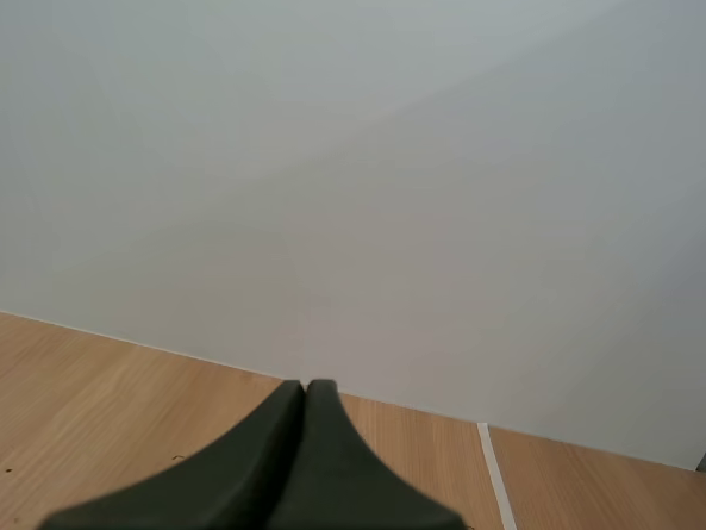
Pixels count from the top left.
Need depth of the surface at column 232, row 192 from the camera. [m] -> about 0.462 meters
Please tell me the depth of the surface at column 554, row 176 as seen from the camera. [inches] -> about 16.9 inches
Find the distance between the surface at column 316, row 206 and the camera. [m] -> about 0.460 meters
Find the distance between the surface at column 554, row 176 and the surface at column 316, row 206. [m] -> about 0.229 meters
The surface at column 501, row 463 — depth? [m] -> about 0.470 meters
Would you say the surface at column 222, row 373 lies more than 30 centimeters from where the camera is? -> yes
